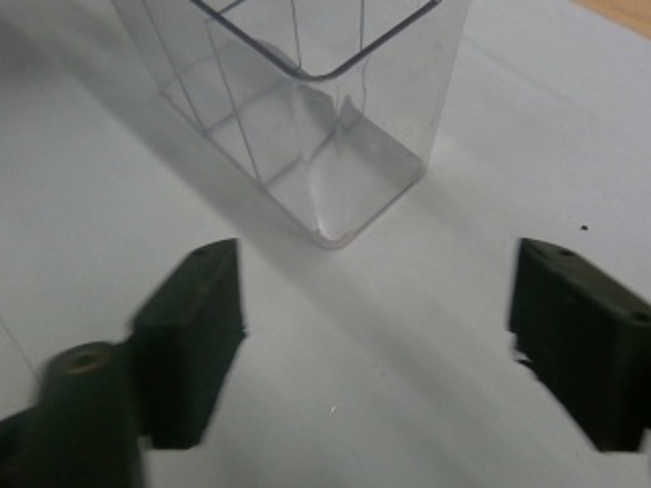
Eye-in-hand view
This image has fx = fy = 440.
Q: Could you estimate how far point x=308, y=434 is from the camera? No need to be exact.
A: 14 cm.
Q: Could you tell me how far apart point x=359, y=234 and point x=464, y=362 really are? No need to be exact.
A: 6 cm.
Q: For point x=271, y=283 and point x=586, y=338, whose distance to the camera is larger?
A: Point x=271, y=283.
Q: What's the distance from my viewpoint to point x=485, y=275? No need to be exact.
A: 17 cm.
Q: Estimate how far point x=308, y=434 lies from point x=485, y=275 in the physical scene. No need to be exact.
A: 9 cm.
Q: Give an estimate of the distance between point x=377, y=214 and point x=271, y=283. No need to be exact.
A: 5 cm.
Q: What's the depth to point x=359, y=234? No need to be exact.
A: 18 cm.
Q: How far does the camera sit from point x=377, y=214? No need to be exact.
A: 18 cm.
